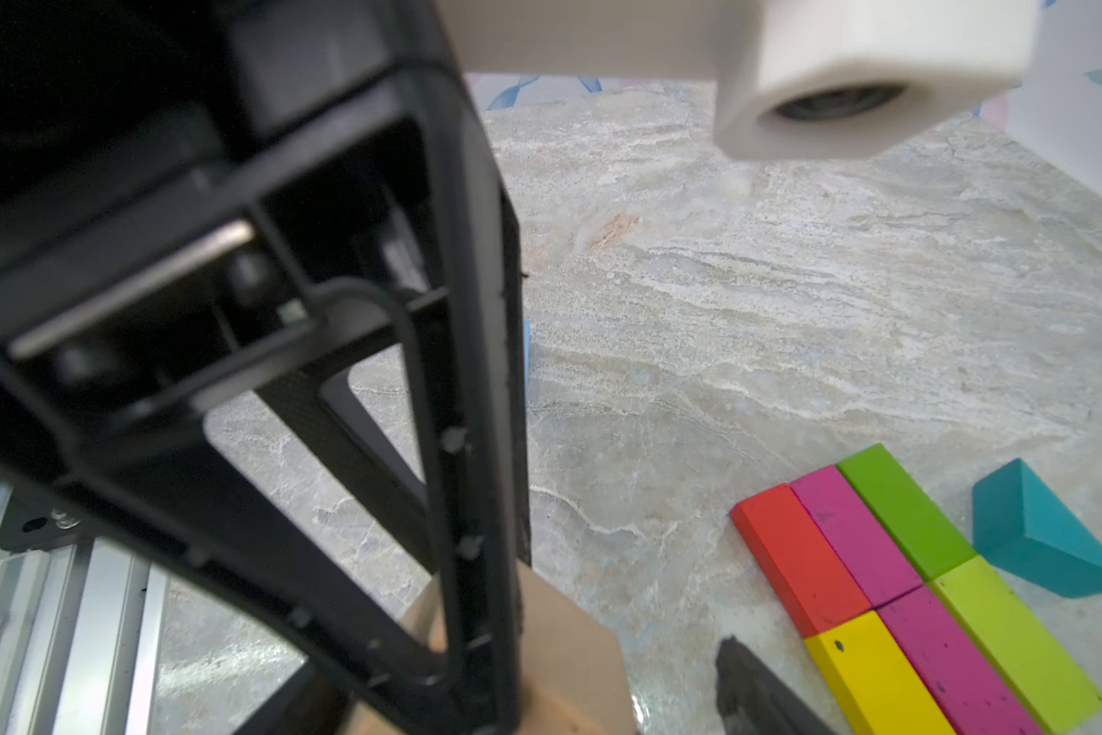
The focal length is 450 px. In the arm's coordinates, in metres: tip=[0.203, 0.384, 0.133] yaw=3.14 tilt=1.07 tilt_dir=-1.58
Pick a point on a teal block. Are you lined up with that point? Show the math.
Teal block: pixel (1029, 536)
Where the gripper would land if it went straight down: (542, 664)
Gap right in the picture ~ 0.219 m
Gap up in the picture ~ 0.060 m
Picture right, in the arm's axes = (cos(yaw), sin(yaw)) = (cos(3.14), sin(3.14)) = (-1.000, 0.002)
Picture up, in the arm's axes = (-sin(yaw), cos(yaw)) = (-0.002, -1.000)
Move = gap right * picture right + gap up * picture up = 0.219 * (-1.000, 0.002) + 0.060 * (-0.002, -1.000) = (-0.219, -0.060) m
Target = tip + move = (0.203, 0.384) + (-0.219, -0.060) = (-0.016, 0.324) m
Length of the move = sqrt((-0.219)**2 + (-0.060)**2) = 0.227 m
Lined up (within 0.02 m)? 0.227 >= 0.02, so no
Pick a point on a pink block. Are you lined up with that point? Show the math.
Pink block: pixel (997, 730)
Where the gripper would land if it went straight down: (542, 664)
Gap right in the picture ~ 0.181 m
Gap up in the picture ~ -0.007 m
Picture right, in the arm's axes = (cos(yaw), sin(yaw)) = (cos(3.14), sin(3.14)) = (-1.000, 0.002)
Picture up, in the arm's axes = (-sin(yaw), cos(yaw)) = (-0.002, -1.000)
Move = gap right * picture right + gap up * picture up = 0.181 * (-1.000, 0.002) + (-0.007) * (-0.002, -1.000) = (-0.181, 0.007) m
Target = tip + move = (0.203, 0.384) + (-0.181, 0.007) = (0.022, 0.391) m
Length of the move = sqrt((-0.181)**2 + 0.007**2) = 0.181 m
Lined up (within 0.02 m)? 0.181 >= 0.02, so no
